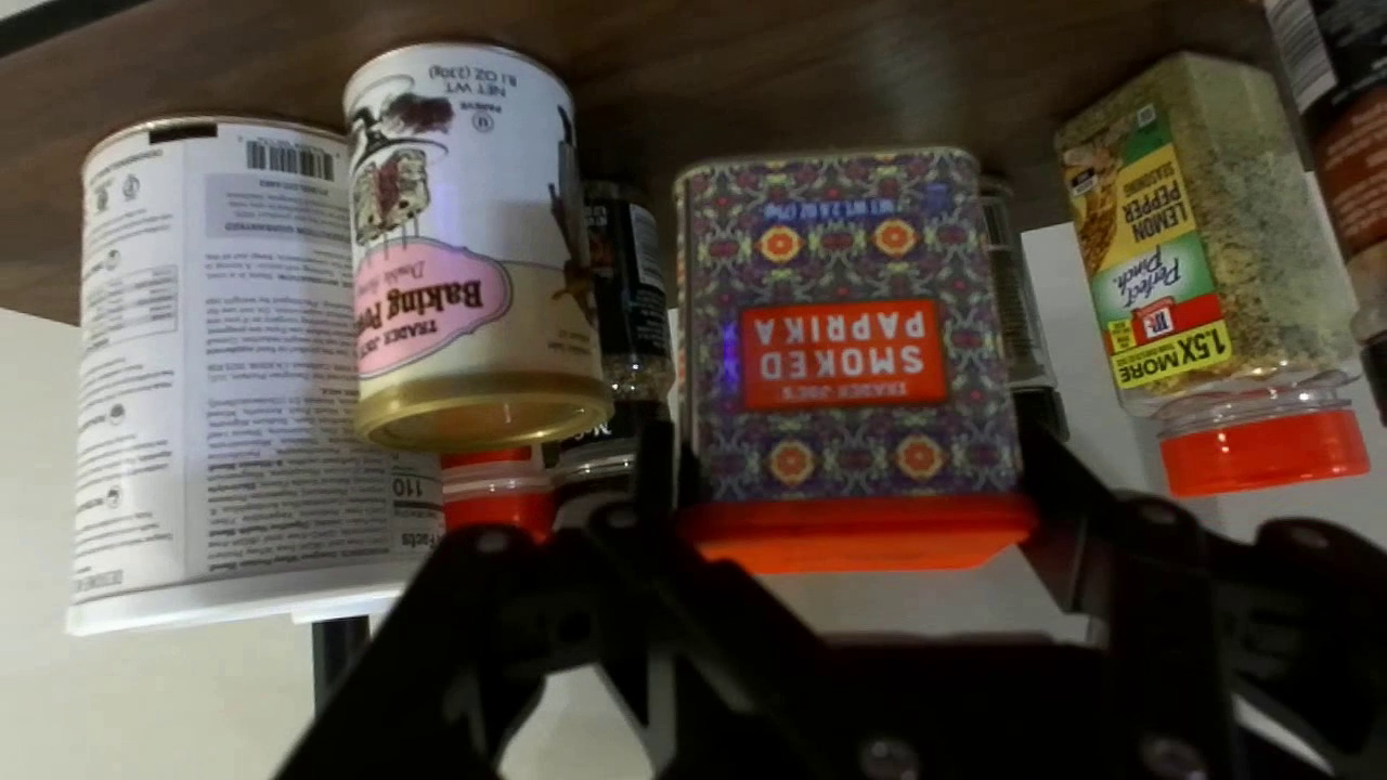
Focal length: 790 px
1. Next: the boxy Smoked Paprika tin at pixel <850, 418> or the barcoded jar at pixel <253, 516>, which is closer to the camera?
The boxy Smoked Paprika tin is closer to the camera.
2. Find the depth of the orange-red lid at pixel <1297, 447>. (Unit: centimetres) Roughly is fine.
The camera is 24 centimetres from the orange-red lid at pixel <1297, 447>.
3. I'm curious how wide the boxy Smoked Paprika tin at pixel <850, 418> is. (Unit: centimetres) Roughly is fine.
That'd be about 6 centimetres.
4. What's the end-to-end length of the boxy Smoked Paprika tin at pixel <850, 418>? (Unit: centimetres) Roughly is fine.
Roughly 8 centimetres.
